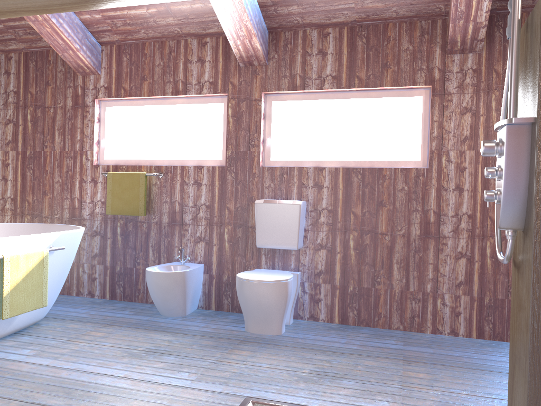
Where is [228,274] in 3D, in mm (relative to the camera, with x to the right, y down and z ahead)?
(-336, 568, 3747)

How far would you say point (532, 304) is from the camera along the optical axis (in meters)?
1.25

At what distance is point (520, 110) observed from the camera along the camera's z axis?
1443 millimetres

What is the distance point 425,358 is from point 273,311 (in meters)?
0.97

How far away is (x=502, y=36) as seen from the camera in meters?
3.16

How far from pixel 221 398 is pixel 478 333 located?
6.45ft

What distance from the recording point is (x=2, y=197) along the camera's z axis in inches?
174

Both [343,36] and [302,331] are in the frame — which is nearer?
[302,331]

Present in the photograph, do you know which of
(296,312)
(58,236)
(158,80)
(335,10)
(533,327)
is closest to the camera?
(533,327)

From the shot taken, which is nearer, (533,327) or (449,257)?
(533,327)

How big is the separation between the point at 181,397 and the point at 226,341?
0.86 meters

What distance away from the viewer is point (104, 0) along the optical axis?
258cm

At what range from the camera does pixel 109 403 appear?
205 centimetres

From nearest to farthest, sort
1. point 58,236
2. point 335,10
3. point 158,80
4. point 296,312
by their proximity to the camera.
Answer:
point 58,236 < point 335,10 < point 296,312 < point 158,80

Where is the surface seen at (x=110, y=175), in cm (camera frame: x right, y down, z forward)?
(-135, -23, 396)

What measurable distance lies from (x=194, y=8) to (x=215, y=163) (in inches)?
46.9

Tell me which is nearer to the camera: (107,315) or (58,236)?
(58,236)

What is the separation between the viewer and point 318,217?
353 cm

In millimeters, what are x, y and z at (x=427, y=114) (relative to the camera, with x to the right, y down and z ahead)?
(1125, -635, 3364)

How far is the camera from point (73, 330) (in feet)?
10.3

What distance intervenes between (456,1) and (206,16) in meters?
1.79

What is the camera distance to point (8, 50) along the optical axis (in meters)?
4.36

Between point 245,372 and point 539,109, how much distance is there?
73.4 inches
